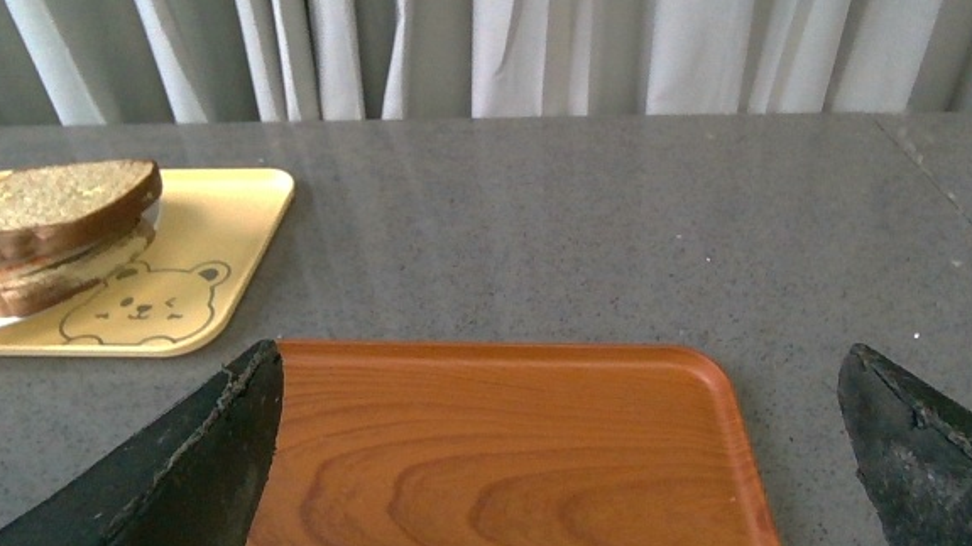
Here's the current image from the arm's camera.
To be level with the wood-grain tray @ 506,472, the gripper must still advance 17 centimeters.
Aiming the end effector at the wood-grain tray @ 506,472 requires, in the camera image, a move down.
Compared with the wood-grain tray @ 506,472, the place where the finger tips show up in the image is higher.
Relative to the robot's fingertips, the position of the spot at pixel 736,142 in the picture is higher.
